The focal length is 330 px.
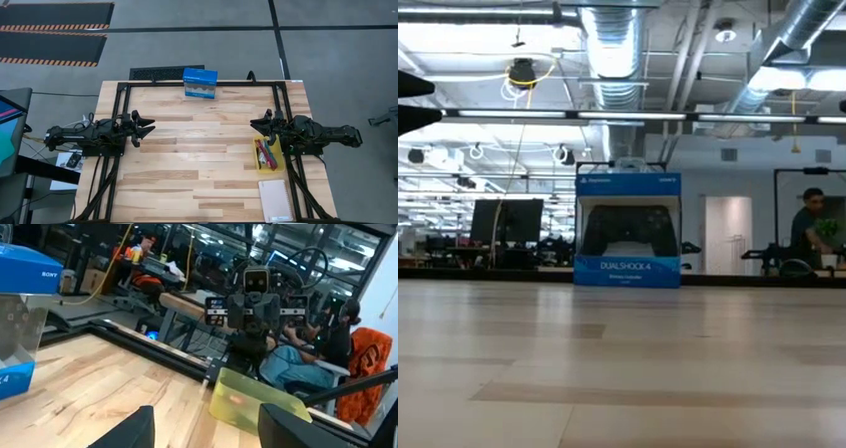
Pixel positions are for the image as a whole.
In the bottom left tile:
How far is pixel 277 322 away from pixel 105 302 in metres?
4.08

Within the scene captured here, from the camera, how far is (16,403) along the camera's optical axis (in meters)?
0.39

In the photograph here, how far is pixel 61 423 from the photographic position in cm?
39.5

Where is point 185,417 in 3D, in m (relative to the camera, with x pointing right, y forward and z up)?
(-0.023, 0.553, -0.141)

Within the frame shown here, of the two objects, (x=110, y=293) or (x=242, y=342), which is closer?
(x=242, y=342)

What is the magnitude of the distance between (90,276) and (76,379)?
421.8cm

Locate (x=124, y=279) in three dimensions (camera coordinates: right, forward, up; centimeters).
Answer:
(-96.6, 420.9, 72.0)

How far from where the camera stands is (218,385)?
1.997 ft

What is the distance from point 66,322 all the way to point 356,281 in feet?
14.43

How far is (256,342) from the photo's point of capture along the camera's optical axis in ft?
2.34

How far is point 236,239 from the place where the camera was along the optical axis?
4504mm

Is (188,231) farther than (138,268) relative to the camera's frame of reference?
Yes

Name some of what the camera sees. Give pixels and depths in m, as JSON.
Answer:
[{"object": "bin", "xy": [252, 401], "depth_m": 0.599}]

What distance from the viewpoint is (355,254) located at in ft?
14.56

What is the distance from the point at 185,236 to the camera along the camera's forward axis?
4.47 metres

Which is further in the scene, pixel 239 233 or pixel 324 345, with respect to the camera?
pixel 239 233

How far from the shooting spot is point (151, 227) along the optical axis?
174.29 inches

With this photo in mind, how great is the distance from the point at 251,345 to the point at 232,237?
4.02 m
